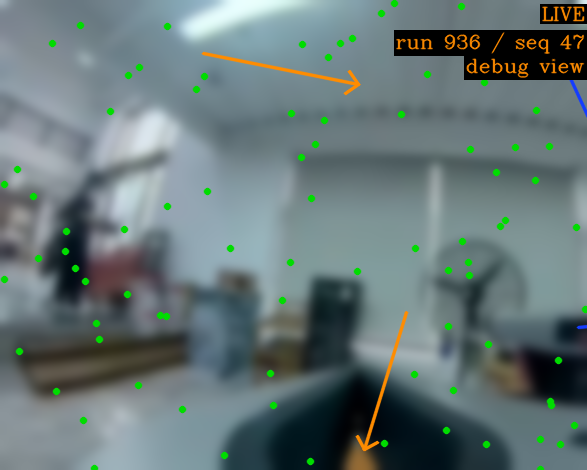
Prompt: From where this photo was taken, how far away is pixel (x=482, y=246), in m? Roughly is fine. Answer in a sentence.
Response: Along the camera's viewing axis, pixel (x=482, y=246) is 1.3 meters out.

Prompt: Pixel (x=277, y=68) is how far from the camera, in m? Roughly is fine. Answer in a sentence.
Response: Relative to the camera, pixel (x=277, y=68) sits at a depth of 2.0 meters.

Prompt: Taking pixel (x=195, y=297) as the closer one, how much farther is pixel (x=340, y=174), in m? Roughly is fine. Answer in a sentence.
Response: Compared with pixel (x=195, y=297), pixel (x=340, y=174) is farther from the lens by 0.4 meters.

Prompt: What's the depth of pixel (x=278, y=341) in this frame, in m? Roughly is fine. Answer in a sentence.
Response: Pixel (x=278, y=341) has a depth from the camera of 2.0 meters.

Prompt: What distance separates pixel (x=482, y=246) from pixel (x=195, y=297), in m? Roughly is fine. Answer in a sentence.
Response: The straight-line distance between pixel (x=482, y=246) and pixel (x=195, y=297) is 2.5 meters.

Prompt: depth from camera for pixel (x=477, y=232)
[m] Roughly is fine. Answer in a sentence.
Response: Relative to the camera, pixel (x=477, y=232) sits at a depth of 1.9 meters.

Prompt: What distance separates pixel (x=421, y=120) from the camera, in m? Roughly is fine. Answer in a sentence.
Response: Pixel (x=421, y=120) has a depth from the camera of 2.1 meters.

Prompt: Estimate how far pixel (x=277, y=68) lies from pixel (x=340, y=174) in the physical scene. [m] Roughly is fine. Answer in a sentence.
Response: The distance of pixel (x=340, y=174) from pixel (x=277, y=68) is about 1.3 meters.

